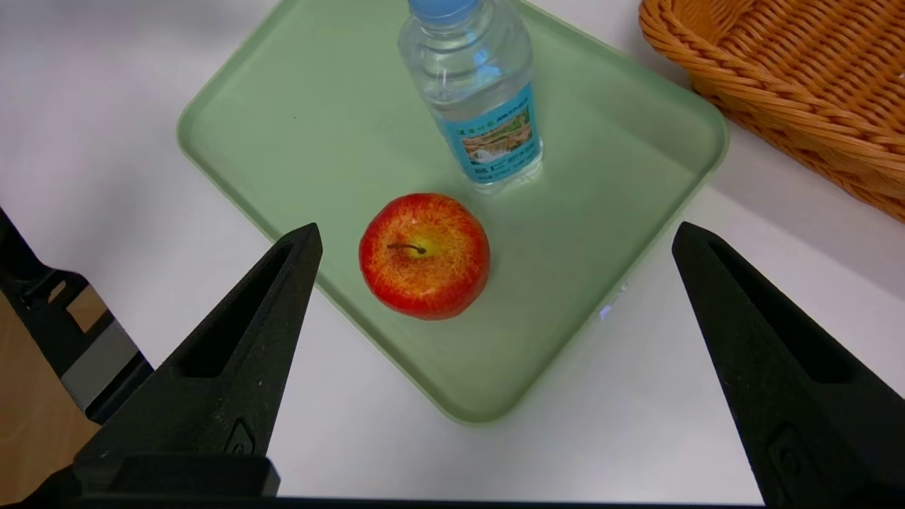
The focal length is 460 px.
direction to move the bottle to reach the green tray seen at column 309, row 133, left or right: left
toward the bottle, the camera-relative depth direction for the green tray seen at column 309, row 133: closer
Relative to the apple seen at column 425, row 246, the bottle seen at column 466, row 51 is, in the camera's directions, 1 inch to the right, 3 inches up and 2 inches back.
In image terms, the vertical direction the green tray seen at column 309, row 133 must move to reach the apple is down.
